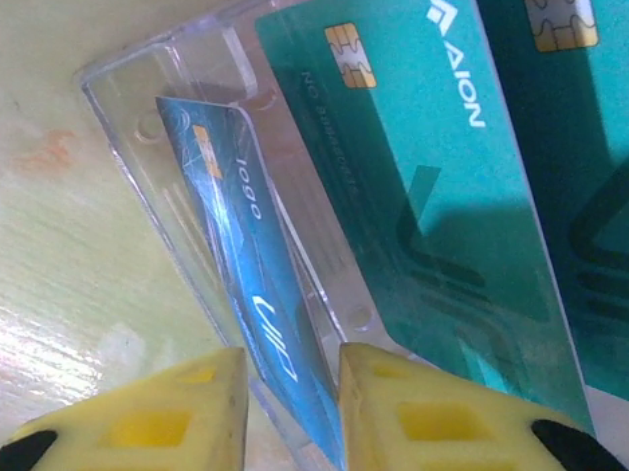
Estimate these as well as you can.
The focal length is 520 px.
Which way should you move, and how far in each direction, so you point directly at the teal card @ x=594, y=3 (millimetres)? Reply in plain English.
It needs 38 mm to the right and 63 mm up.

